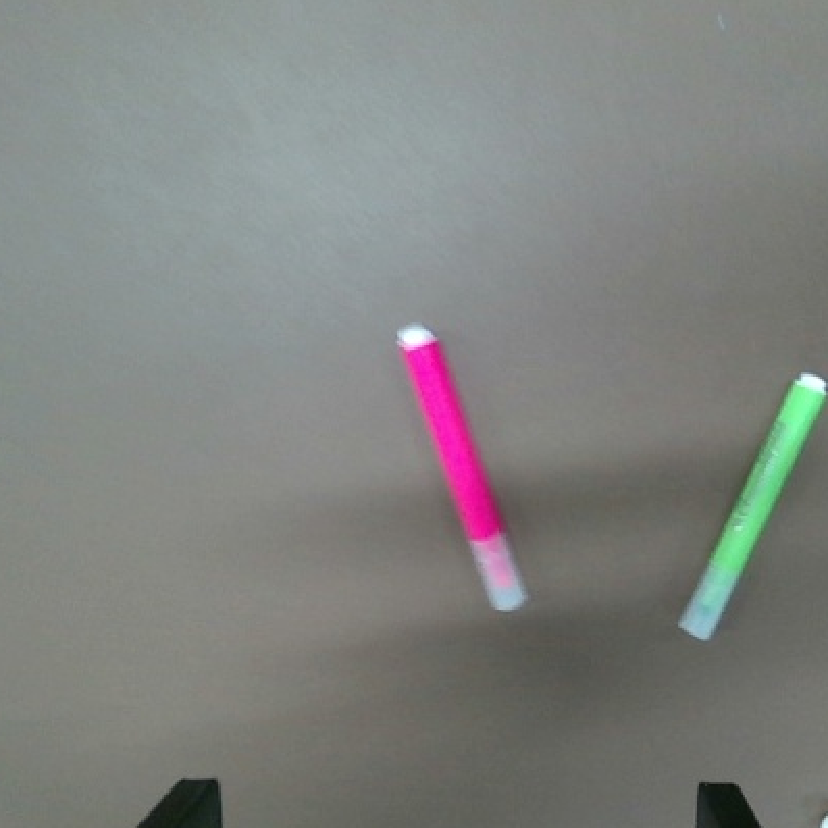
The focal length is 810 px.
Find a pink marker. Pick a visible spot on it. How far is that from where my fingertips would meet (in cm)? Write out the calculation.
Where the fingertips would meet: at (461, 800), depth ≈ 16.4 cm
Pink marker: at (425, 360), depth ≈ 34.7 cm
Ahead = object depth − fingertip depth = 34.7 − 16.4 = 18.3 cm
Right of the fingertips ≈ -2.7 cm
Down from the fingertips ≈ -12.0 cm
Distance = √(ahead² + right² + down²) = √(18.3² + (-2.7)² + (-12.0)²) = 22.0 cm
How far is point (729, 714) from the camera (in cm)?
40.8
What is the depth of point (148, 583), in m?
0.368
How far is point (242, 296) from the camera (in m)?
0.344
